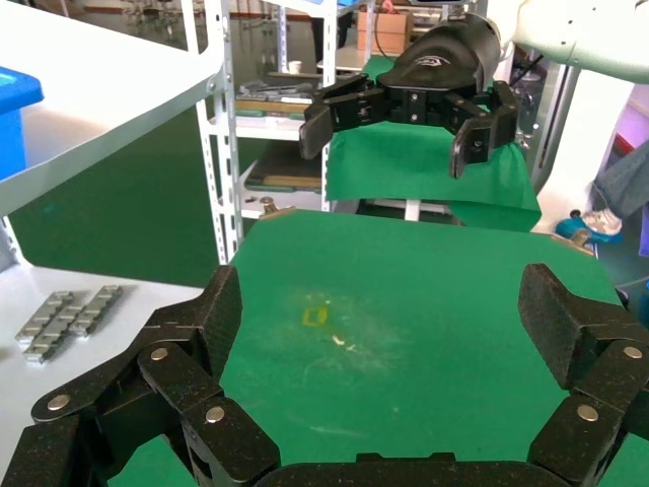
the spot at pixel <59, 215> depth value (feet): 8
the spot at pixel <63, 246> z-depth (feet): 7
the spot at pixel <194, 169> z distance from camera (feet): 9
